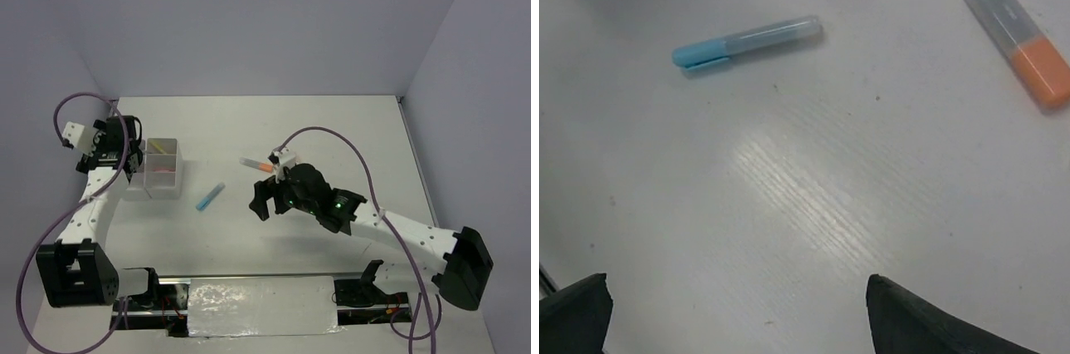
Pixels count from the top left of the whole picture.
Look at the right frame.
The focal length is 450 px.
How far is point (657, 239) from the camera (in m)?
0.351
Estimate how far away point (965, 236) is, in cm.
28.9
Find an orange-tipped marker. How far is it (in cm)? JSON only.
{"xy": [1017, 32], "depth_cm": 28.9}
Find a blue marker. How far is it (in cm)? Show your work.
Pixel: (745, 42)
Endpoints: (672, 62), (821, 25)
Apparent size = √((821 - 672)² + (62 - 25)²) = 154 px
Physical size ≈ 11.9 cm
Distance from the camera = focal length · physical size / apparent size = 450 · 11.9 / 154 = 34.8 cm
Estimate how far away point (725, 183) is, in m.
0.343
